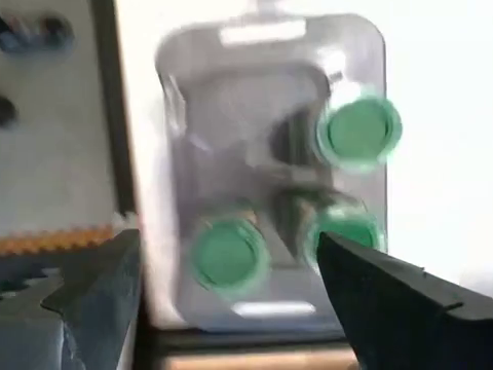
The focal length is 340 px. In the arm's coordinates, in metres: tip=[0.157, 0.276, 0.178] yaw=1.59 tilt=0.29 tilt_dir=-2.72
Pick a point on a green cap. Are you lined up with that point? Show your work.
Green cap: pixel (231, 255)
Going straight down, the gripper lands at: (236, 189)
Error right in the image ≈ -0.001 m
Error up in the image ≈ -0.026 m
Image right, in the arm's axes = (cos(yaw), sin(yaw)) = (cos(1.59), sin(1.59)) = (-0.019, 1.000)
Image up, in the arm's axes = (-sin(yaw), cos(yaw)) = (-1.000, -0.019)
Move = error right × image right + error up × image up = -0.001 × (-0.019, 1.000) + (-0.026) × (-1.000, -0.019) = (0.026, -0.001) m
Goal = tip + move = (0.157, 0.276) + (0.026, -0.001) = (0.183, 0.275) m
Length of the move = √(0.026² + (-0.001)²) = 0.026 m
Lined up (within 0.02 m)? 0.026 ≥ 0.02, so no
